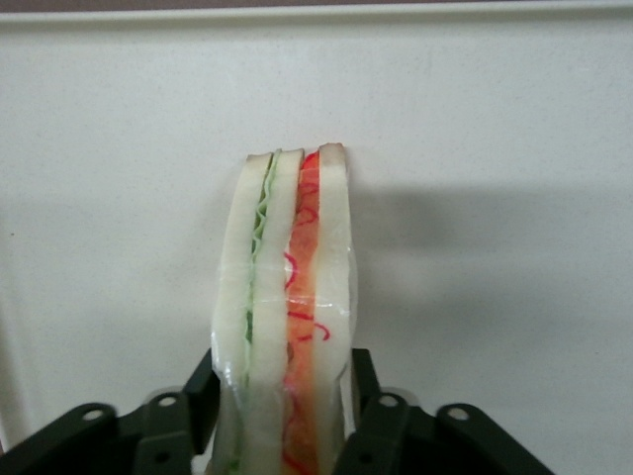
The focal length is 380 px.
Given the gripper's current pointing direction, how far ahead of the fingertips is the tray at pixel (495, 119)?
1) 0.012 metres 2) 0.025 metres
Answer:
2
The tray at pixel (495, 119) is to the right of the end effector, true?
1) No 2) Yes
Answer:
2
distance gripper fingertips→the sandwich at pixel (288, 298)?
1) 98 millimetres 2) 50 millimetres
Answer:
2
